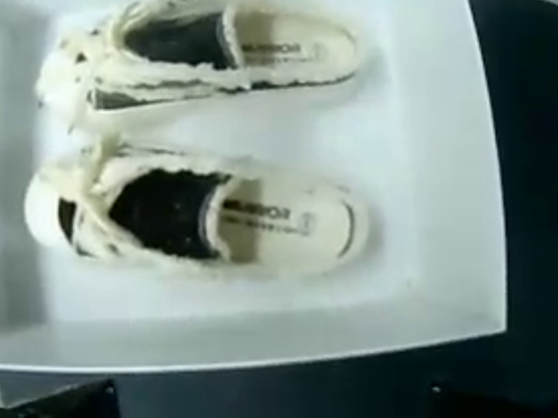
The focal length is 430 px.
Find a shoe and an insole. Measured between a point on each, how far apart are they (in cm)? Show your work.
Shoe: pixel (140, 206), depth ≈ 28.4 cm
Insole: pixel (280, 227), depth ≈ 31.5 cm
Offset in the image plane ≈ 9.7 cm
Depth offset = 31.5 − 28.4 = 3.1 cm
Distance = √(offset in the image plane² + depth offset²) = √(9.7² + 3.1²) = 10.2 cm
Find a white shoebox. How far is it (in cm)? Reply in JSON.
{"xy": [405, 138], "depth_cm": 34.0}
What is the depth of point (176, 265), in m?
0.274
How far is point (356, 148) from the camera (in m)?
0.341
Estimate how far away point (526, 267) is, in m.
0.346
